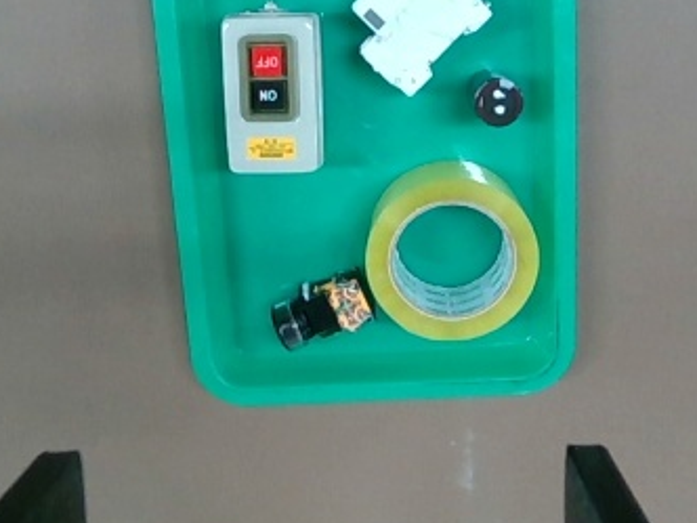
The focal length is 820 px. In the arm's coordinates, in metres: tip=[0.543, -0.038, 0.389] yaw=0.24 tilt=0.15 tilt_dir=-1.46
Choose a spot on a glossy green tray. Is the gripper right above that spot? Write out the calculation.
Glossy green tray: pixel (255, 232)
Where the gripper would land: (375, 112)
Gap right in the image: about -0.085 m
Gap up in the image: about -0.082 m
Image right, in the arm's axes = (cos(yaw), sin(yaw)) = (cos(0.24), sin(0.24)) = (0.971, 0.238)
Image up, in the arm's axes = (-sin(yaw), cos(yaw)) = (-0.238, 0.971)
Move = gap right * image right + gap up * image up = -0.085 * (0.971, 0.238) + (-0.082) * (-0.238, 0.971) = (-0.063, -0.100) m
Goal = tip + move = (0.543, -0.038) + (-0.063, -0.100) = (0.480, -0.138) m
Length of the move = sqrt((-0.063)^2 + (-0.100)^2) = 0.118 m
Lined up (within 0.02 m)? 0.118 >= 0.02, so no
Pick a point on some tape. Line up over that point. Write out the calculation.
Tape: pixel (427, 309)
Where the gripper would land: (375, 112)
Gap right in the image: about 0.032 m
Gap up in the image: about -0.124 m
Image right, in the arm's axes = (cos(yaw), sin(yaw)) = (cos(0.24), sin(0.24)) = (0.971, 0.238)
Image up, in the arm's axes = (-sin(yaw), cos(yaw)) = (-0.238, 0.971)
Move = gap right * image right + gap up * image up = 0.032 * (0.971, 0.238) + (-0.124) * (-0.238, 0.971) = (0.061, -0.113) m
Goal = tip + move = (0.543, -0.038) + (0.061, -0.113) = (0.604, -0.151) m
Length of the move = sqrt(0.061^2 + (-0.113)^2) = 0.128 m
Lined up before the move (within 0.02 m)? 0.128 >= 0.02, so no
